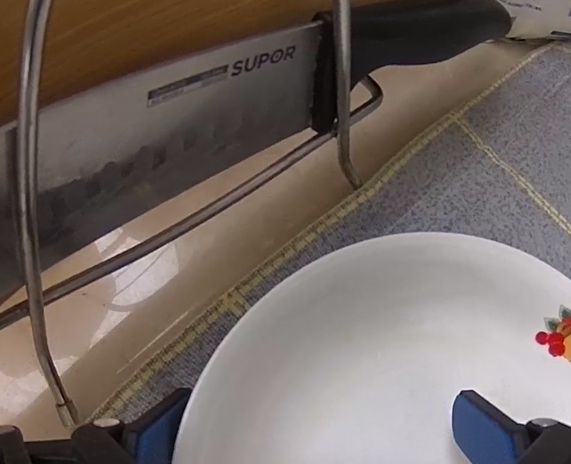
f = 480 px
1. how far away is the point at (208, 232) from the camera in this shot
18cm
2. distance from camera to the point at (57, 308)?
16cm
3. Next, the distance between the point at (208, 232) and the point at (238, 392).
7cm
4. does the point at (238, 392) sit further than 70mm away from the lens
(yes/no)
yes
